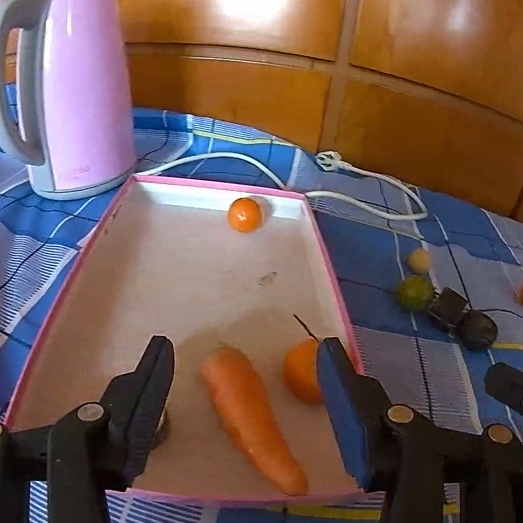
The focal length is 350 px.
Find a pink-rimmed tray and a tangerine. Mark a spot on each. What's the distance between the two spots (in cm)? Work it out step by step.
Pink-rimmed tray: pixel (63, 300), depth ~ 21.0 cm
Tangerine: pixel (245, 214), depth ~ 33.1 cm
Offset across the image ~ 13.9 cm
Depth offset = 33.1 - 21.0 = 12.1 cm
Straight-line distance = sqrt(offset across the image**2 + depth offset**2) = sqrt(13.9**2 + 12.1**2) = 18.4 cm
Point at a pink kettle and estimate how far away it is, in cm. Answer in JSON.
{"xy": [63, 92], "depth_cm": 30.0}
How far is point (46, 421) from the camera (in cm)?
16.0
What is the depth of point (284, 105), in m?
0.496
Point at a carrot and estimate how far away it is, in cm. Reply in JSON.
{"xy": [250, 417], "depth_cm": 16.2}
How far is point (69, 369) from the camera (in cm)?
19.4
